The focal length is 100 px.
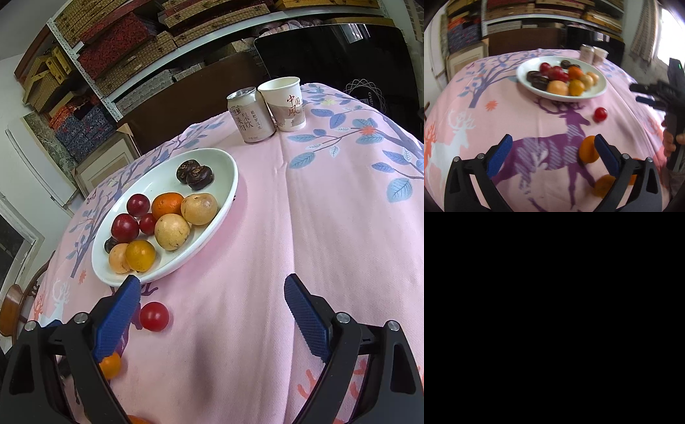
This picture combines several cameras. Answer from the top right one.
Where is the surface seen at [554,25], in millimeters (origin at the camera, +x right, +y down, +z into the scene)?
(19, -961, 878)

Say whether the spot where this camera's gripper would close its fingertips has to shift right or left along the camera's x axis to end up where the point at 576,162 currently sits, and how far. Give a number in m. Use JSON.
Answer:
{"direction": "right", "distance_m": 0.035}

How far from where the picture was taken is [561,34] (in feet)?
3.079

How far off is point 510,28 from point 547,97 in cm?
113.5

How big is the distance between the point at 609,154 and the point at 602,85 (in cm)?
21.9

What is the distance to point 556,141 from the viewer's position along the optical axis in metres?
0.156

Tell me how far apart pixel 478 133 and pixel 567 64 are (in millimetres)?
333

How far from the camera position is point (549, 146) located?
150 mm

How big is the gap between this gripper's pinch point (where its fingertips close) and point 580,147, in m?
0.048

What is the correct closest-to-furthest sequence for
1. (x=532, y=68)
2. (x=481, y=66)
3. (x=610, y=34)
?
1. (x=532, y=68)
2. (x=481, y=66)
3. (x=610, y=34)

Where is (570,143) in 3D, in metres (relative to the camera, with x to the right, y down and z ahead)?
(0.029, 0.059, 0.156)

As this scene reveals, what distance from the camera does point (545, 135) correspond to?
163mm

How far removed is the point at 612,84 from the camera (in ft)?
1.020

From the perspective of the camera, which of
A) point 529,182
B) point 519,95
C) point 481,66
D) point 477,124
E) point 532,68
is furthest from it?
point 481,66

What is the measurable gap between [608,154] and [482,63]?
557 mm

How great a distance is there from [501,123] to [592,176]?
178 millimetres

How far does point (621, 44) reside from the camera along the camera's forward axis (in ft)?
3.299

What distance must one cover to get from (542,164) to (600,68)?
43.8 cm

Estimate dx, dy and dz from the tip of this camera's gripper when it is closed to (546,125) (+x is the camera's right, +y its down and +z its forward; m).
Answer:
(-0.012, -0.002, 0.045)

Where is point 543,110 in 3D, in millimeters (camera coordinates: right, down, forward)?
(-19, 6, 200)

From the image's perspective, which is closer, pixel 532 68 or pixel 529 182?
pixel 529 182

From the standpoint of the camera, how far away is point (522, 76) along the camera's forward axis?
24.1 centimetres

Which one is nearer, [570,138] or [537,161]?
[537,161]

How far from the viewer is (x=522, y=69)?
26.5cm

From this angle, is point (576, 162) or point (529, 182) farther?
point (576, 162)

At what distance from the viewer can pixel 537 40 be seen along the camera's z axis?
930 millimetres

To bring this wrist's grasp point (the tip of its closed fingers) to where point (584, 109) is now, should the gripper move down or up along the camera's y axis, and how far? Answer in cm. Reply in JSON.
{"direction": "up", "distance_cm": 2.9}
